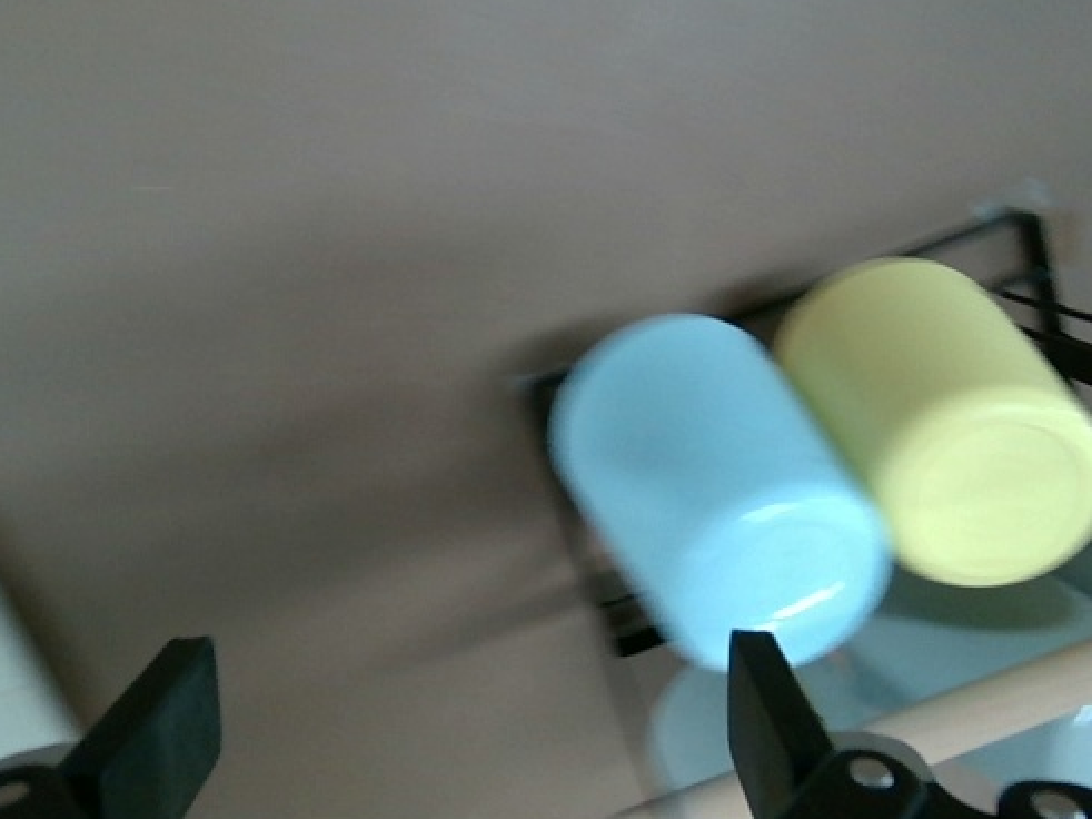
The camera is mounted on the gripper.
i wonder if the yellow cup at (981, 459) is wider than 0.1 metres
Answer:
no
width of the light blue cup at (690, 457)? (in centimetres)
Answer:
6.5
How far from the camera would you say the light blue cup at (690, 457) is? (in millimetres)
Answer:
227
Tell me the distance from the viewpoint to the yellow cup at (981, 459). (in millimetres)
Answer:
207
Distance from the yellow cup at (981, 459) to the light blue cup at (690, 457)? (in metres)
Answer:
0.070
